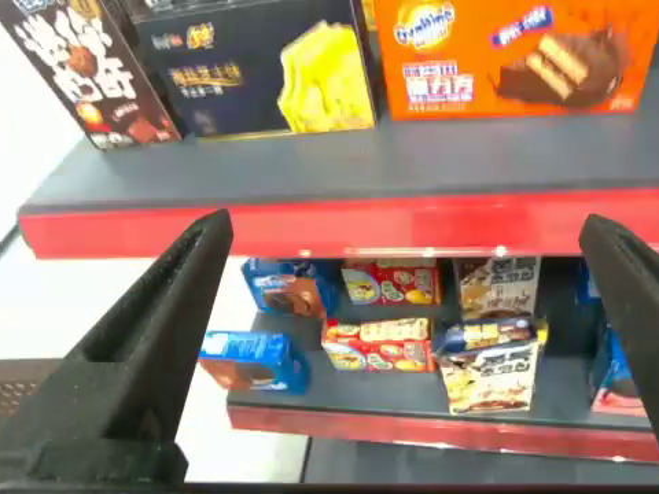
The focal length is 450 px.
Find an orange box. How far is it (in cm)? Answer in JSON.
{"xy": [515, 55], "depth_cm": 28.9}
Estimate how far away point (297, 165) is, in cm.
32.7
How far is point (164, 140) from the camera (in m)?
0.379
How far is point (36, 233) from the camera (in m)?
0.363
